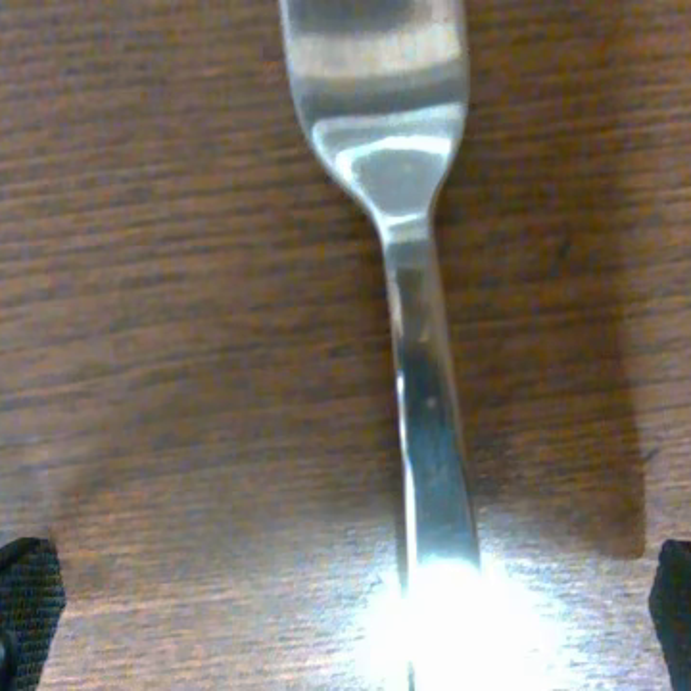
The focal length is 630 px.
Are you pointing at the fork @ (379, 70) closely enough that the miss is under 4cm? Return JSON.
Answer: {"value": false}
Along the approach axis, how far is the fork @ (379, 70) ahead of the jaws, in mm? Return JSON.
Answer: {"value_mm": 22}
